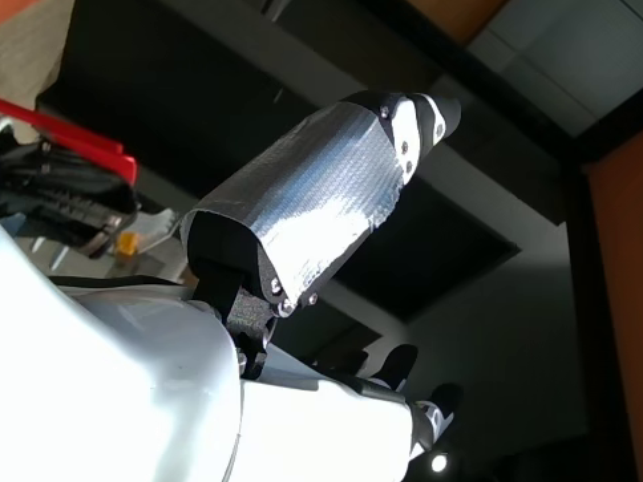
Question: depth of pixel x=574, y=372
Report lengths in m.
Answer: 3.0 m

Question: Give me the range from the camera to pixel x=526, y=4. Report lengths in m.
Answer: 1.9 m

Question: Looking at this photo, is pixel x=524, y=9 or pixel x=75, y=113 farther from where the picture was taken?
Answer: pixel x=75, y=113

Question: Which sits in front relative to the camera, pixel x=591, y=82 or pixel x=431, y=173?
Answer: pixel x=591, y=82

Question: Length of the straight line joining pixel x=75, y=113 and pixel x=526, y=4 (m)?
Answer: 2.6 m

